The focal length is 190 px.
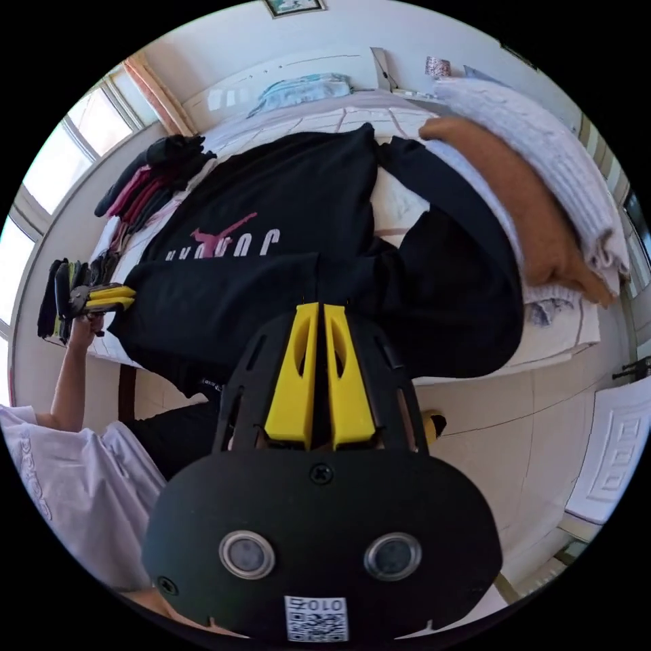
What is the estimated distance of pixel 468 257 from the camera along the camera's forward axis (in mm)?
152

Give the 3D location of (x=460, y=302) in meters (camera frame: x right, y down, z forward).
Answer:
(0.123, -0.027, 0.149)

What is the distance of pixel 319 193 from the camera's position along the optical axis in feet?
0.832

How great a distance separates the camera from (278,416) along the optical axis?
0.063 meters

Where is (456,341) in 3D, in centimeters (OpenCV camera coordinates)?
(11.3, 0.9, 14.4)

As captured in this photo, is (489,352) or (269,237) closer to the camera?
(489,352)

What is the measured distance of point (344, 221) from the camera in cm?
21.4

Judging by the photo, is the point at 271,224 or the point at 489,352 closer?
the point at 489,352

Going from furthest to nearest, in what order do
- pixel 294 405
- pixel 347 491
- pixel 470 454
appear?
1. pixel 470 454
2. pixel 294 405
3. pixel 347 491

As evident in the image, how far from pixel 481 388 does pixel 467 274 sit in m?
0.767

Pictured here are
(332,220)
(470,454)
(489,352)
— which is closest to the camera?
(489,352)

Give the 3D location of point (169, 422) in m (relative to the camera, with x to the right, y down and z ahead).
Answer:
(-0.306, 0.176, 0.268)

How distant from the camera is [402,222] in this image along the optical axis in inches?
8.50

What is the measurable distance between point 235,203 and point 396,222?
0.978 ft

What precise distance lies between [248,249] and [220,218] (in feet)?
0.443

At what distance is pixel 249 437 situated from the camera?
0.057 meters

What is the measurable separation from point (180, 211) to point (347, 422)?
58.5 cm

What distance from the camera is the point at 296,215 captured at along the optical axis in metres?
0.249

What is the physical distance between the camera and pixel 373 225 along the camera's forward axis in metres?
0.205

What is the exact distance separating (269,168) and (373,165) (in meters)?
0.226

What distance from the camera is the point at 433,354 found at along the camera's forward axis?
0.154m

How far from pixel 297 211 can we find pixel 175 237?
29.9 cm

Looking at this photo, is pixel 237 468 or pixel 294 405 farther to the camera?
pixel 294 405
